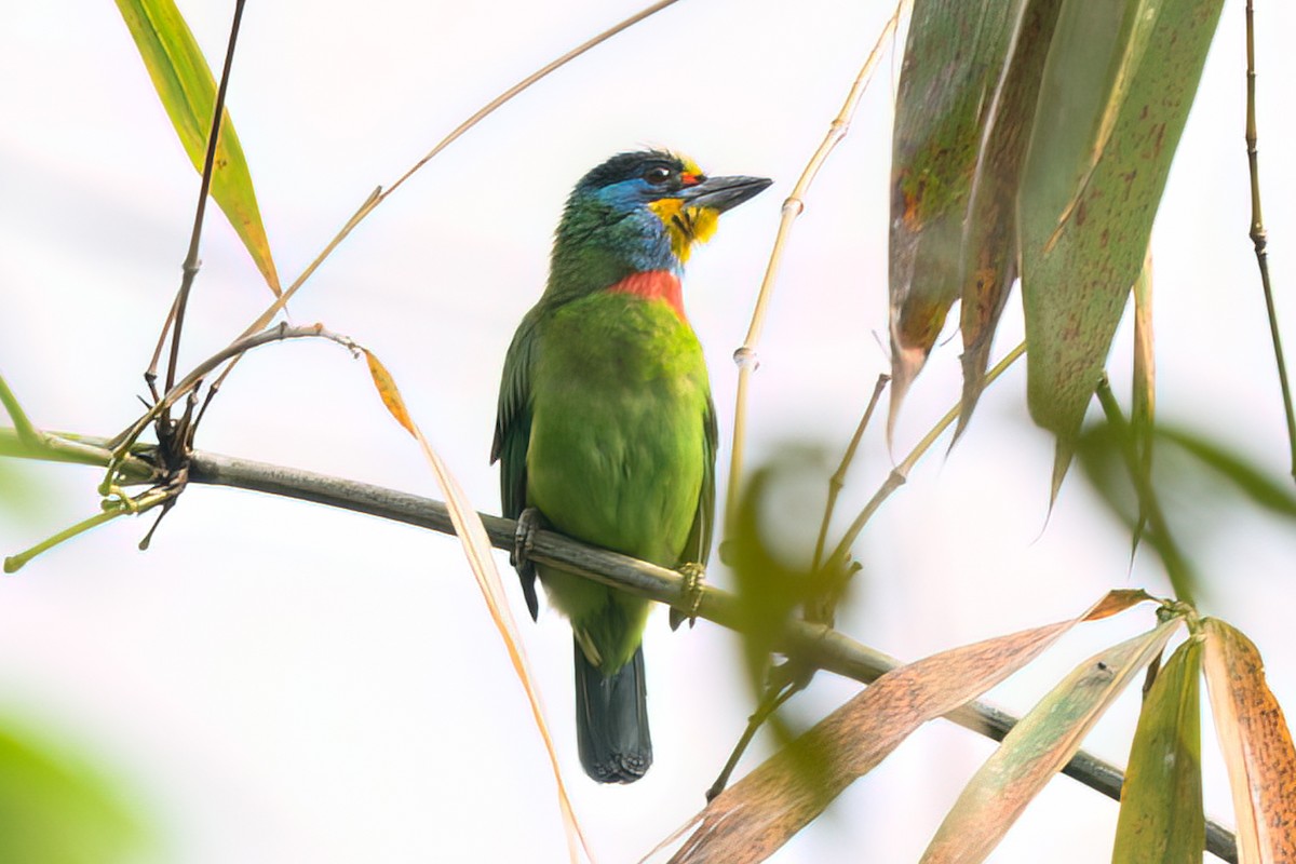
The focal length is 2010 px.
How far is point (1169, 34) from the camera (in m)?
0.55
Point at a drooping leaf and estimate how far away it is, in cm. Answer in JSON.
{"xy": [1143, 382], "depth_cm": 59.4}
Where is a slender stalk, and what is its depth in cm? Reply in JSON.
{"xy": [213, 364], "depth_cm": 65.7}
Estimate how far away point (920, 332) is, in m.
0.56
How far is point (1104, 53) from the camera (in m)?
0.55
